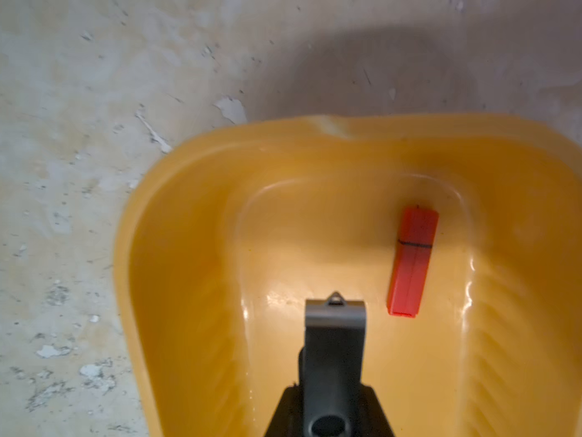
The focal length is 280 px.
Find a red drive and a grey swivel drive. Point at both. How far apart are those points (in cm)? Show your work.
Red drive: at (414, 263), depth ≈ 14.4 cm
Grey swivel drive: at (333, 341), depth ≈ 7.2 cm
Difference across the image ≈ 4.8 cm
Depth difference = 14.4 - 7.2 = 7.2 cm
Distance = sqrt(difference across the image^2 + depth difference^2) = sqrt(4.8^2 + 7.2^2) = 8.7 cm
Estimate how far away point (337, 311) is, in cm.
7.3
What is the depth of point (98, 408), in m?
0.191
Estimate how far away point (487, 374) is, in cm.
15.2
